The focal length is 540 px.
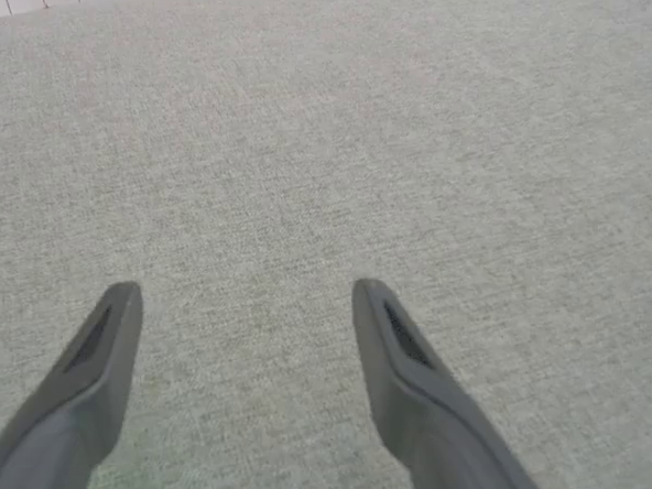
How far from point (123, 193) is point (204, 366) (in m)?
0.071

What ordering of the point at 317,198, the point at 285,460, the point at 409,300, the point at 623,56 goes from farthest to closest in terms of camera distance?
1. the point at 623,56
2. the point at 317,198
3. the point at 409,300
4. the point at 285,460

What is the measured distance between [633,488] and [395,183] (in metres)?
0.103

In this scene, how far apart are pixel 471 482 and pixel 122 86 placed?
8.02 inches

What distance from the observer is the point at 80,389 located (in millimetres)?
73

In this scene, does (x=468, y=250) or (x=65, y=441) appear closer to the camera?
(x=65, y=441)

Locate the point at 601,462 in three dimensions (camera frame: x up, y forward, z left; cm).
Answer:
(-4.8, 12.8, -6.0)

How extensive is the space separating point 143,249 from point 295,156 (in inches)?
2.52

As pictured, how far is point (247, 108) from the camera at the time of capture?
20.8 cm

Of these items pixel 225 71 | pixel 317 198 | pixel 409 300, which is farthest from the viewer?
pixel 225 71

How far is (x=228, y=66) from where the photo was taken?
23.4 cm

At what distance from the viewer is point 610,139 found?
0.212m

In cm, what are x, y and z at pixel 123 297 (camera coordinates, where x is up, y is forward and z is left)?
(-1.0, 9.5, 3.7)

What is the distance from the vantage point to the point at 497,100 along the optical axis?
8.82 inches

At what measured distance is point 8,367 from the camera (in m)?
0.122

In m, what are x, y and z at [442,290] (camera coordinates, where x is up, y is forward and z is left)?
(-0.012, 0.155, -0.031)

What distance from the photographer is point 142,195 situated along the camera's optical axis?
6.62 inches

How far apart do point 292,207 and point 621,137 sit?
0.126m

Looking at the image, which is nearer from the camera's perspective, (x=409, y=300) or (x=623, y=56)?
(x=409, y=300)

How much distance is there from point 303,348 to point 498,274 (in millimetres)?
61

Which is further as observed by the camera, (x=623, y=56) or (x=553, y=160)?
(x=623, y=56)

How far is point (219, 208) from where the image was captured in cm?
16.8

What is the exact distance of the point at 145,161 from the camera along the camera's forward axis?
181mm
